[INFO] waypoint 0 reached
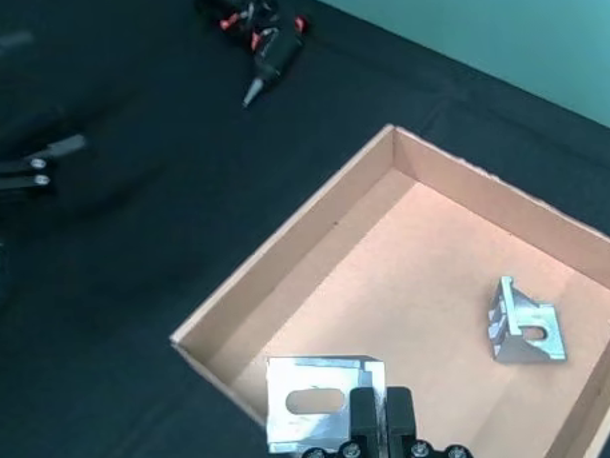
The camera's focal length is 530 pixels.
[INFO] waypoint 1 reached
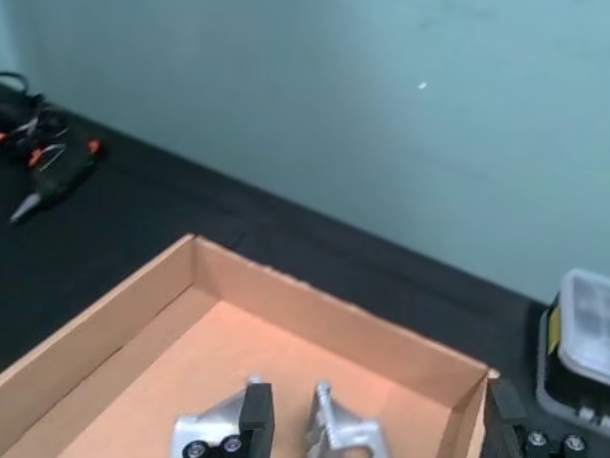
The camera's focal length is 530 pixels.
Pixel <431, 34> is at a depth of 593mm.
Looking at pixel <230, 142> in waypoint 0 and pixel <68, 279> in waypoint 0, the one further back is pixel <230, 142> in waypoint 0.
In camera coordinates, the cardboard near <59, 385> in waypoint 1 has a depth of 267mm.
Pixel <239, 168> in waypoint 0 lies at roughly 403mm from the camera.
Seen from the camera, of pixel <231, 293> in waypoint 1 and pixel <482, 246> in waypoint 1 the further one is pixel <482, 246> in waypoint 1.
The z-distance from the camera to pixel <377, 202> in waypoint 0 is 371mm.
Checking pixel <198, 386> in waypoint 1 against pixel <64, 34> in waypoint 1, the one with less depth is pixel <198, 386> in waypoint 1.
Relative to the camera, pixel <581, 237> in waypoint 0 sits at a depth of 306mm.
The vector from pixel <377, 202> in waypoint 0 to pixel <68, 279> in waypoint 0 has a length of 215mm.
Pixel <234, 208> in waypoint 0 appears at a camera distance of 383mm.
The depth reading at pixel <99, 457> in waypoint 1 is 253mm.
